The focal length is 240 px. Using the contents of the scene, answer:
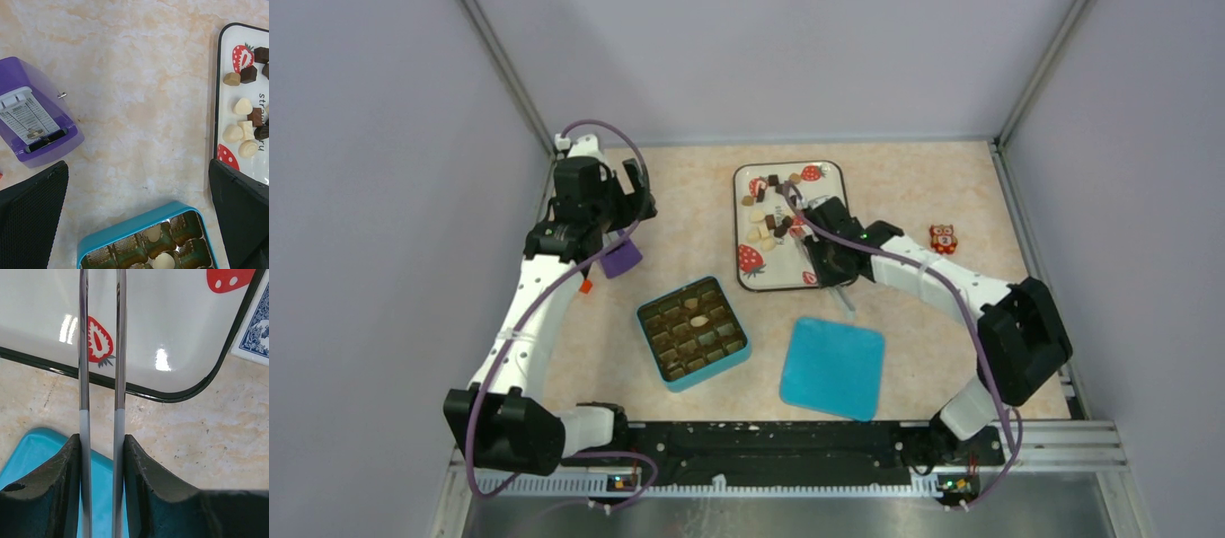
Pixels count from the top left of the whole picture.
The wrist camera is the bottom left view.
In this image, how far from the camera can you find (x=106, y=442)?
0.242m

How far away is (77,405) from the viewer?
8.91 inches

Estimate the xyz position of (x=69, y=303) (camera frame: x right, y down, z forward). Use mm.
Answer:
(-53, -82, 195)

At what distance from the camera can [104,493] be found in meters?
0.252

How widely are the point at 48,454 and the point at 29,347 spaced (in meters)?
0.102

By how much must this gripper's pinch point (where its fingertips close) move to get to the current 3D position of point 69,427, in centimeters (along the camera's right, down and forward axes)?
(-4.5, 0.2, 8.5)

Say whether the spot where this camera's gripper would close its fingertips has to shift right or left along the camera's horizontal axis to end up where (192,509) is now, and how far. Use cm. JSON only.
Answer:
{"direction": "right", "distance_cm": 2.8}

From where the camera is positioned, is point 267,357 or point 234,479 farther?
point 234,479

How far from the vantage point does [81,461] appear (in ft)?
0.373

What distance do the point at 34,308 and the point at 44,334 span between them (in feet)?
0.071

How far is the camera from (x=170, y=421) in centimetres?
24.3

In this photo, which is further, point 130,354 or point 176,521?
point 130,354

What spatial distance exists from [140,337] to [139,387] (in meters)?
0.042

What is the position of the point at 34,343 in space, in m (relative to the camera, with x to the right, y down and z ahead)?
(-0.087, -0.051, 0.201)

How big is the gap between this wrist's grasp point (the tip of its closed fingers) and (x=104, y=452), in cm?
10.3

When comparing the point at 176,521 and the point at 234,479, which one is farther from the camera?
the point at 234,479

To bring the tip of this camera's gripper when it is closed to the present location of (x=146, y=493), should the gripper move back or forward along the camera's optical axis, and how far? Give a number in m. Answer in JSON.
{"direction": "back", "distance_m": 0.081}

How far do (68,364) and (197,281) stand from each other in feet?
0.415

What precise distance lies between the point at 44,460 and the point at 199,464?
0.161 meters

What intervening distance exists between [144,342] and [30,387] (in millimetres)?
111

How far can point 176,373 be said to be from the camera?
224 mm

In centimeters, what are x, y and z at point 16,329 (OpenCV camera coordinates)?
(-9.9, -6.3, 19.5)

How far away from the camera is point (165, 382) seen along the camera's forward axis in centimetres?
22.5

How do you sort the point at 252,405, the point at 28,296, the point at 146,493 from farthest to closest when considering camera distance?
the point at 252,405 → the point at 28,296 → the point at 146,493

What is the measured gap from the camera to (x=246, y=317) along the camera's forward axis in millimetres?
202

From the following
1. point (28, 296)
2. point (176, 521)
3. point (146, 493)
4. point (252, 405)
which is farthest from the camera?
point (252, 405)

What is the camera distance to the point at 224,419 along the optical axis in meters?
0.250
